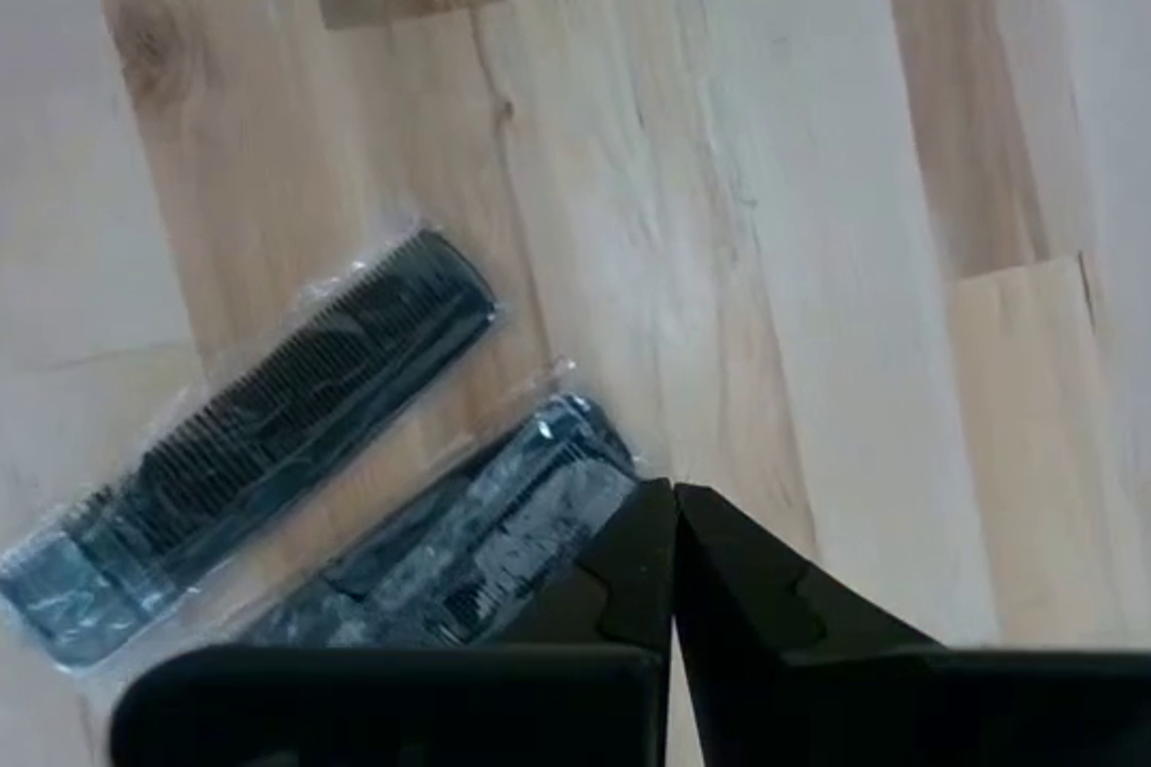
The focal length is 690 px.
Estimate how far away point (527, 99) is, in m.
0.158
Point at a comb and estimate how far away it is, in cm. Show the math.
Position in the image: (101, 574)
Edge pixels: (28, 630), (475, 271)
Span in pixels = √((475 − 28)² + (630 − 271)²) = 573 px
Actual span ≈ 12.7 cm
Depth = focal length × actual span / span in pixels = 690 × 12.7 / 573 = 15.3 cm
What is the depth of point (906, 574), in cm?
17.6
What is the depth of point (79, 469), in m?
0.152
